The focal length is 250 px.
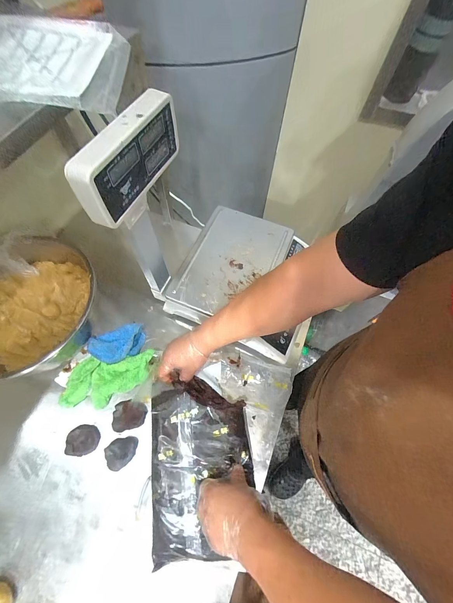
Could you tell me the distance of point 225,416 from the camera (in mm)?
518

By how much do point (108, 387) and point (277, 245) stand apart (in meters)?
0.530

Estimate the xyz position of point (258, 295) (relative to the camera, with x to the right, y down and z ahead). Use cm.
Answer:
(4.9, -0.9, 39.5)

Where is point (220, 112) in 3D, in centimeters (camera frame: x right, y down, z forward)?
(-2.3, -76.9, 103.3)

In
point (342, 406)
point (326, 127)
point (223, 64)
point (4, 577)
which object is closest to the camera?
point (342, 406)

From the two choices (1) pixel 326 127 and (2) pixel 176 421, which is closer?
(2) pixel 176 421

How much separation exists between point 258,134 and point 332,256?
1.151m

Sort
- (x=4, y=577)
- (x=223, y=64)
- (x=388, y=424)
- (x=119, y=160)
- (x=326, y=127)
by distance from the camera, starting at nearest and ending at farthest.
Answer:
(x=388, y=424), (x=119, y=160), (x=4, y=577), (x=223, y=64), (x=326, y=127)

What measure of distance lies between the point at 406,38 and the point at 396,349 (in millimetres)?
972

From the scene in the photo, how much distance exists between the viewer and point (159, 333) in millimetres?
662

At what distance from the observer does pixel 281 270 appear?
0.368m

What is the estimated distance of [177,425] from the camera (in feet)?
1.671

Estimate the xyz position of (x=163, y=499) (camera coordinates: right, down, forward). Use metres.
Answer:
(-0.115, 0.364, 0.468)

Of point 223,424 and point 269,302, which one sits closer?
point 269,302

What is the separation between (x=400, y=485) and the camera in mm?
212

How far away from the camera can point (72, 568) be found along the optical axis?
47.3cm

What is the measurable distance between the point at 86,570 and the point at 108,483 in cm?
13.7

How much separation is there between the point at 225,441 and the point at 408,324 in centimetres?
41.4

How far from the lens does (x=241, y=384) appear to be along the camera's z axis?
0.610 m

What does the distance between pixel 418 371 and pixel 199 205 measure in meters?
1.178

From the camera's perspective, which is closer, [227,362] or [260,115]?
[227,362]

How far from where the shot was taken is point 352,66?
0.848 metres

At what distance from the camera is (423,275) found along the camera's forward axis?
213 millimetres
